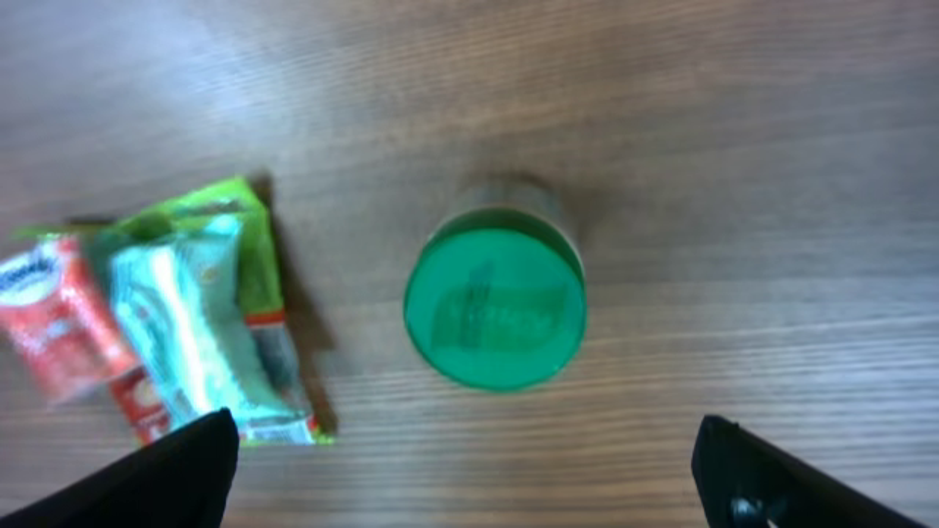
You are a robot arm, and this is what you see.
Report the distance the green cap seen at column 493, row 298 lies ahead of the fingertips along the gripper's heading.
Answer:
7 centimeters or so.
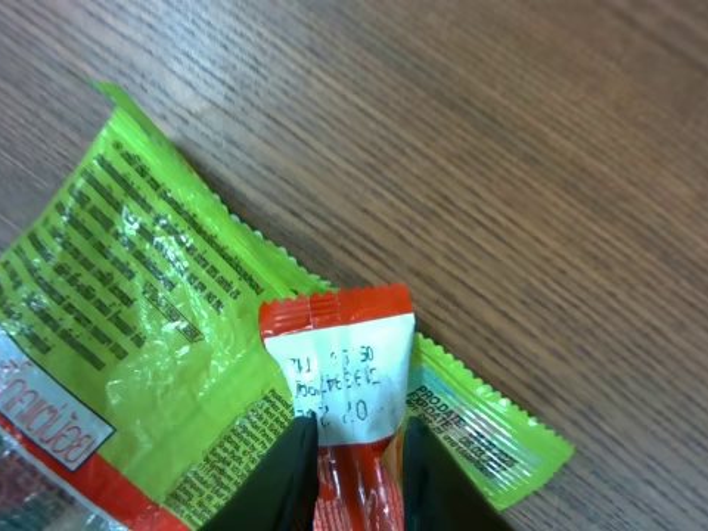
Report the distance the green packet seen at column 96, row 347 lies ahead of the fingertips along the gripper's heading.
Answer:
2 centimeters or so.
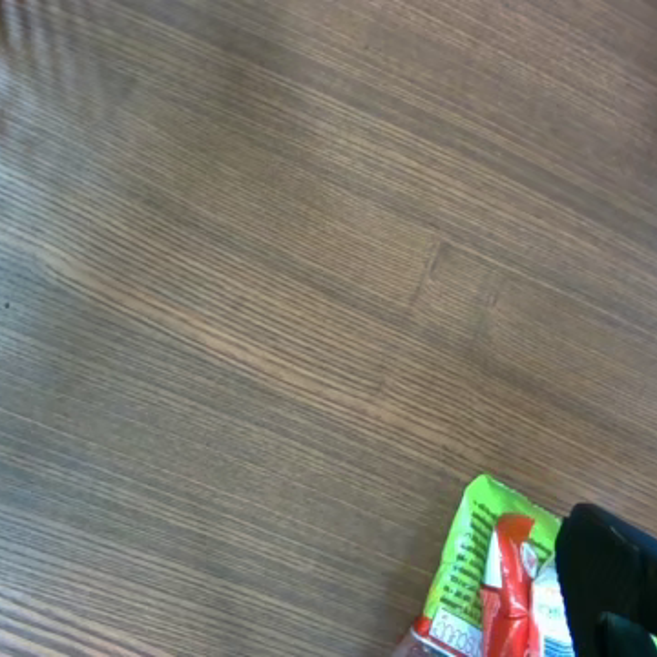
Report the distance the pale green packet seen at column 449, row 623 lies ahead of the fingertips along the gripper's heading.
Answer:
10 centimeters or so.
